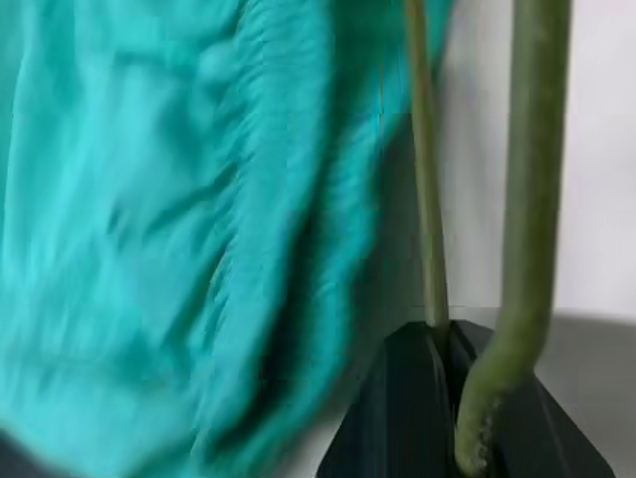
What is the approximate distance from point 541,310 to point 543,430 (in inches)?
0.72

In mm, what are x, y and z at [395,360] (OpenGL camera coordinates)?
(10, -16, -76)

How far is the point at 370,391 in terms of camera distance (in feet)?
0.236

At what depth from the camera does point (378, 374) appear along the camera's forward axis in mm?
74

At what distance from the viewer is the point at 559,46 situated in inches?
1.92

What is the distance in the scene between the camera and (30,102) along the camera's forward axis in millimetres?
227

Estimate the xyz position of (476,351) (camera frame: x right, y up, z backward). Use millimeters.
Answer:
(21, -15, -76)

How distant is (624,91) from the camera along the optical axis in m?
0.092

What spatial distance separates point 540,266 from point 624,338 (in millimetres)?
50

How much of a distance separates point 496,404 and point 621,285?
0.147 ft

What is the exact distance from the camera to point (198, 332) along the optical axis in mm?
119

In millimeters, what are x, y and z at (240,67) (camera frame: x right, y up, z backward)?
(-14, 32, -115)

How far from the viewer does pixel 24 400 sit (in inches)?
7.71

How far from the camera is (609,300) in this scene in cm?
9.2

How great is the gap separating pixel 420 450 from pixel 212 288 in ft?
0.212

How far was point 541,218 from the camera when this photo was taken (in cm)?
5.1
